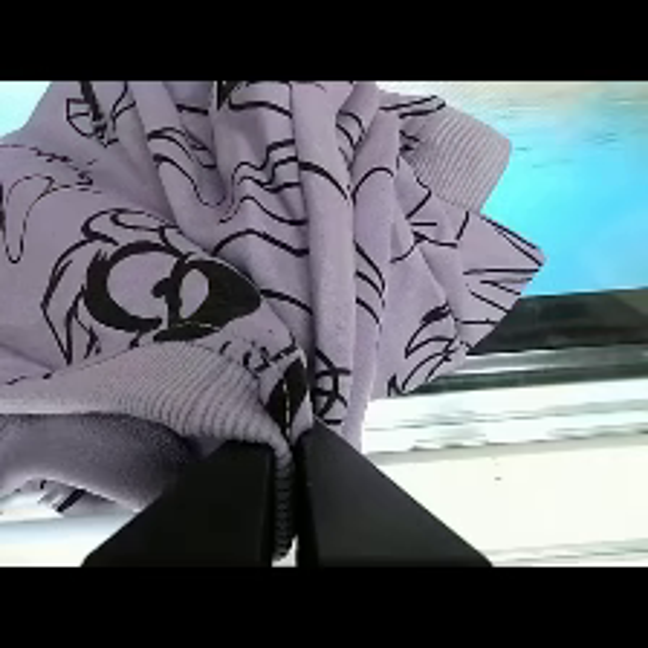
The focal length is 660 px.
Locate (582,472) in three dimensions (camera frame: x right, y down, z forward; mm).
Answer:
(207, 78, 455)

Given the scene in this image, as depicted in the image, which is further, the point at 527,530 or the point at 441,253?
the point at 527,530

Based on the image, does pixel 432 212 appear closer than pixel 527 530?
Yes

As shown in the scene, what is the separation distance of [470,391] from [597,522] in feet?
0.453

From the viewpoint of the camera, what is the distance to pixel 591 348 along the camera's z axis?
1.392 feet

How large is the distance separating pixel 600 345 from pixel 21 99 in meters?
0.374

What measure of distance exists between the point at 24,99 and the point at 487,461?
36.2 centimetres

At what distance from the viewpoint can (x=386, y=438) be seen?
1.464 feet

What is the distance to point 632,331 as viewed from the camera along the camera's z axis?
1.377 feet

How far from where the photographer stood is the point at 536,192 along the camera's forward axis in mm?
387

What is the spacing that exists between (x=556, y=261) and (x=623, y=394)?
4.15 inches

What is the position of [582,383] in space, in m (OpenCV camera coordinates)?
(0.197, 0.016, 0.433)

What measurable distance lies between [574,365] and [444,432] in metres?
0.093

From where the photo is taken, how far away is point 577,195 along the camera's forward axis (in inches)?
15.25

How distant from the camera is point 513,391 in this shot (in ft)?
1.425

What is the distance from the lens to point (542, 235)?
39.6 centimetres

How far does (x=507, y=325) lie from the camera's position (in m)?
0.418

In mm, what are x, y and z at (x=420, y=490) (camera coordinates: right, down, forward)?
(97, 92, 460)

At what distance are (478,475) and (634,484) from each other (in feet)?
0.351

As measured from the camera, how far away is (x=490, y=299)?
38.5cm
